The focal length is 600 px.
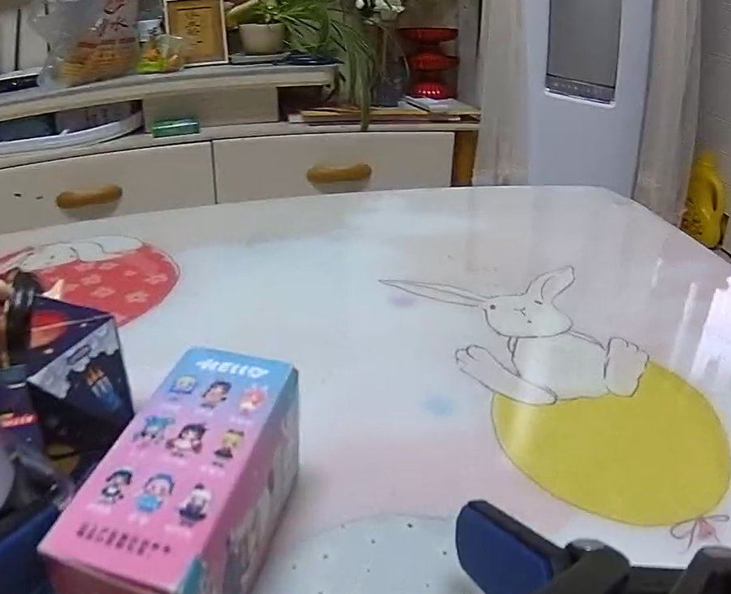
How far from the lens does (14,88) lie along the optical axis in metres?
1.15

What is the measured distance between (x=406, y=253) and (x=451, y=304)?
0.06m

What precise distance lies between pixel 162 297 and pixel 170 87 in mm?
957

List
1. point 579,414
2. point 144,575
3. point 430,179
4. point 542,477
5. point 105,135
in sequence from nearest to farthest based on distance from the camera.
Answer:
point 144,575 → point 542,477 → point 579,414 → point 105,135 → point 430,179

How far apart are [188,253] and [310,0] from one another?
1109 millimetres

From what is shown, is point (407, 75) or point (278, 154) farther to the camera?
point (407, 75)

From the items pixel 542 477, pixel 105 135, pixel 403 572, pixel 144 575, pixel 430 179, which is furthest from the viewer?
pixel 430 179

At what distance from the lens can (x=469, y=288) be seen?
12.24 inches

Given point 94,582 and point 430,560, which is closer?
point 94,582

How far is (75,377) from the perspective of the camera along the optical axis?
0.15 meters

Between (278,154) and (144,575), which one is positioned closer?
(144,575)

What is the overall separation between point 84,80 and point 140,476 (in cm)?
121.3

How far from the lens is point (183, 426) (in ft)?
0.40

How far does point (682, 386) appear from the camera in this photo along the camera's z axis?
24.5 cm

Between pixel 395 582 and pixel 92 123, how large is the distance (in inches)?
48.99

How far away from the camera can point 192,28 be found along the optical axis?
1177 millimetres

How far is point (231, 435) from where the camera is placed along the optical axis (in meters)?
0.12

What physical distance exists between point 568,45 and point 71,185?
1074 mm

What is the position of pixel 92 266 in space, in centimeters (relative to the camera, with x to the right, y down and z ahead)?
(-15.5, -2.0, 32.0)

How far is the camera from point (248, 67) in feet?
3.83

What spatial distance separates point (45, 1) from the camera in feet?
3.28

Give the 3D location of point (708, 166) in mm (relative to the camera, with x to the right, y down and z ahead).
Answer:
(976, -381, 1470)

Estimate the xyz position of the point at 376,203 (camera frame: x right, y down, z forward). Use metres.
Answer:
(0.009, -0.065, 0.420)
